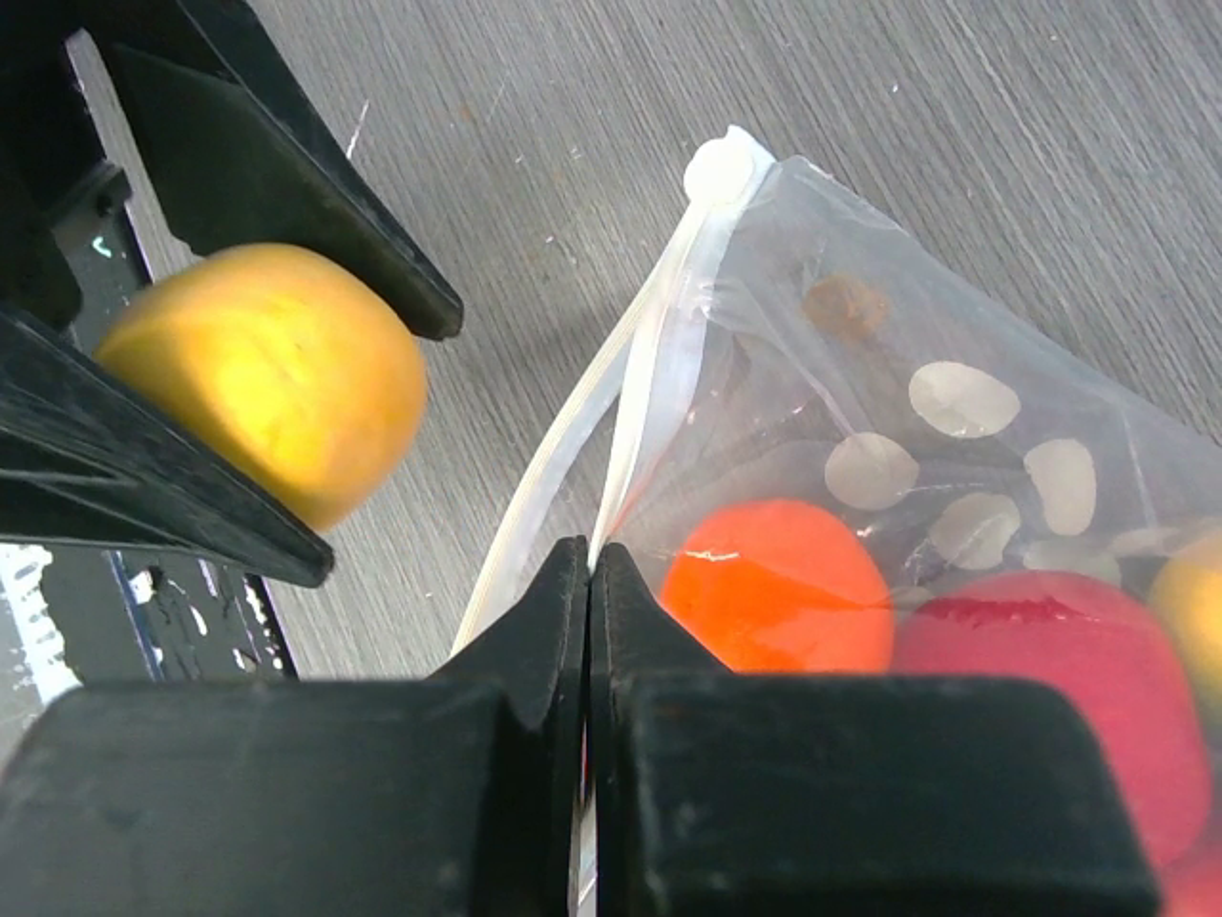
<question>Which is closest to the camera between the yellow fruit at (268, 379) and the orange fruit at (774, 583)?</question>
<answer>Should be the yellow fruit.</answer>
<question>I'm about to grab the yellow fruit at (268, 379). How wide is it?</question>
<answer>It measures about 5.6 centimeters.</answer>
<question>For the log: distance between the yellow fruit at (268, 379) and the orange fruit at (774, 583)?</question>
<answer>The distance is about 15.1 centimeters.</answer>
